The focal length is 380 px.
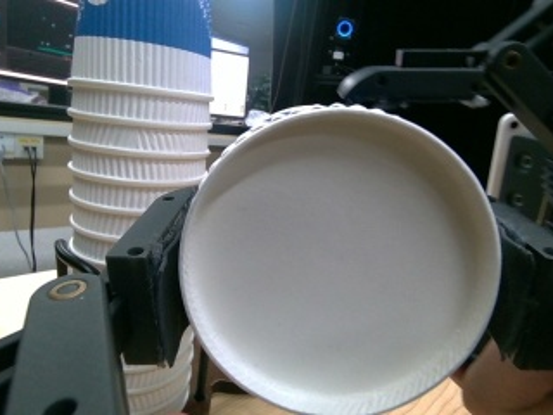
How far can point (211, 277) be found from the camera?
87 mm

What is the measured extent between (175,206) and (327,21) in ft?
4.916

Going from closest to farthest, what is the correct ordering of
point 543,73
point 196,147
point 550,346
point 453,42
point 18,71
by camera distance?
point 550,346 < point 543,73 < point 196,147 < point 453,42 < point 18,71

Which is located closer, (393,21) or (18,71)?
(393,21)

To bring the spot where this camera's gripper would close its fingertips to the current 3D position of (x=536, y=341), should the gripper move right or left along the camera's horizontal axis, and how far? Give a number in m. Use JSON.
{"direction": "right", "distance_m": 0.042}

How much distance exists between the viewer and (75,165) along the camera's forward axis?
20.5 cm

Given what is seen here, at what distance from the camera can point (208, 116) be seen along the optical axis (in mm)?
222

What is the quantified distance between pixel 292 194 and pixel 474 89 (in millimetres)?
76

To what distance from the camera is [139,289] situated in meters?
0.074

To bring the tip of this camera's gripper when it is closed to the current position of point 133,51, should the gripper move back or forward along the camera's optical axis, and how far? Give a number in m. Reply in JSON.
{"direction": "forward", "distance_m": 0.068}

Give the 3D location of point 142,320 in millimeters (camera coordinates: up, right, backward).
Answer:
(-23, -27, -77)

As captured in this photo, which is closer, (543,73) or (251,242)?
(251,242)

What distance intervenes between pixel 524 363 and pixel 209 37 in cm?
20.8

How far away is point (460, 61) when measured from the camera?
11.5 centimetres

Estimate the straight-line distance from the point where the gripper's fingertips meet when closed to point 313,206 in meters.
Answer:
0.028

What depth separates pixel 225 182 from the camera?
8.5cm

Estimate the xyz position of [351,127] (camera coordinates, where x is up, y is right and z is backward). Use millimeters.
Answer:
(18, 16, -82)

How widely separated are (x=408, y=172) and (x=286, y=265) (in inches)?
1.39

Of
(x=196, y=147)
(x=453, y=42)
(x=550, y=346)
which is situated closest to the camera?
(x=550, y=346)

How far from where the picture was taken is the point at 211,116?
2129 millimetres

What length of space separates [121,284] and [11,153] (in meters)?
1.501

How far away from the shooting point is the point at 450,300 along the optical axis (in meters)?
0.085

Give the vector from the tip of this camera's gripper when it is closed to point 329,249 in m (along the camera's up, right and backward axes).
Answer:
(-0.002, 0.000, 0.027)

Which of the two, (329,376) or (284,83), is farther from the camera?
(284,83)

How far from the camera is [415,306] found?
8.5cm

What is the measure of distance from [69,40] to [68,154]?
57.8 centimetres

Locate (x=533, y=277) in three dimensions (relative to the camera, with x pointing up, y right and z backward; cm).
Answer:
(-1.4, 5.1, -7.3)
